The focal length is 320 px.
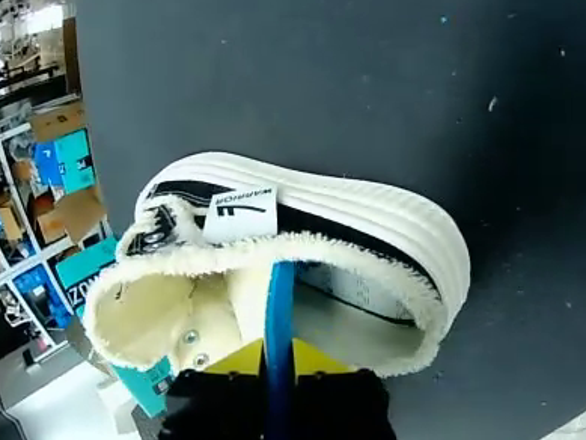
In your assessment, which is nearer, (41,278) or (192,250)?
(192,250)

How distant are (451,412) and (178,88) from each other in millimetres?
315

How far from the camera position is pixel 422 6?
9.6 centimetres

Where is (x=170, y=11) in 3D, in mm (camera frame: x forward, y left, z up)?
(190, 90, 159)

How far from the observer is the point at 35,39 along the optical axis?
2541mm

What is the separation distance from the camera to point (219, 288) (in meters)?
0.197

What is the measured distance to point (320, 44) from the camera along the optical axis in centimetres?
13.4

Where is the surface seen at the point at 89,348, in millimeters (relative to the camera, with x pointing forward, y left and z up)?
(2053, 1650, -1068)

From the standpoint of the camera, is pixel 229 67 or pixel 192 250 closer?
pixel 192 250

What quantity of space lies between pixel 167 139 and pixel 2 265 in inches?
124.67

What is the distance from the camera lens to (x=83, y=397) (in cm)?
271.0

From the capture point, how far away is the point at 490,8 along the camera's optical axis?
7.9 cm

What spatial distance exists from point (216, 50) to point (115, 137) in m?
0.268

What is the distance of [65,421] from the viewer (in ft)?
7.896

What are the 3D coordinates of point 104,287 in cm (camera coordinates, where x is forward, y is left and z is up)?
(13.0, 8.9, -3.2)

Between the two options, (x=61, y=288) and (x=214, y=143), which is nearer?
(x=214, y=143)

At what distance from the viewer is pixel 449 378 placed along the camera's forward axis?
6.40 inches

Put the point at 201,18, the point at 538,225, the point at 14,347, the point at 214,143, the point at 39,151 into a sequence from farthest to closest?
the point at 14,347 → the point at 39,151 → the point at 214,143 → the point at 201,18 → the point at 538,225

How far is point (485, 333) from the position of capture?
136 mm

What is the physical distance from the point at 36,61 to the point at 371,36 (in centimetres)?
466.0

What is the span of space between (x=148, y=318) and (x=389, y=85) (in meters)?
0.172

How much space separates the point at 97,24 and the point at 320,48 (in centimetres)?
34.5

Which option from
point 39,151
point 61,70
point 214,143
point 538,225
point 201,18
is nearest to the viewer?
point 538,225
